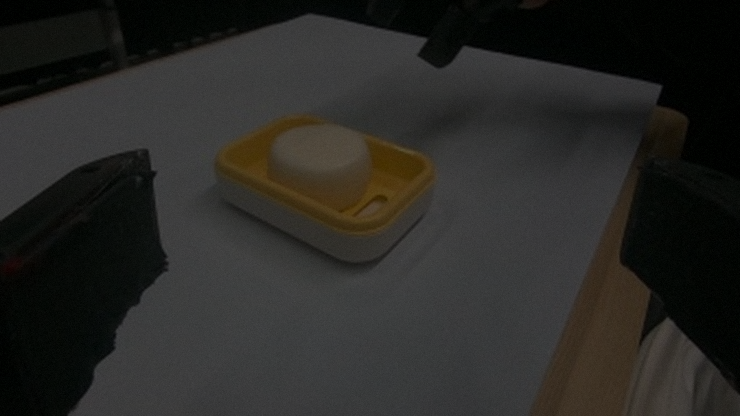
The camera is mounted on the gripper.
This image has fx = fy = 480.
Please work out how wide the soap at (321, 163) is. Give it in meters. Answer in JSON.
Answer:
{"answer_m": 0.066}
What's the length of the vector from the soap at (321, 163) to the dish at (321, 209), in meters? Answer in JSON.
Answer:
{"answer_m": 0.033}
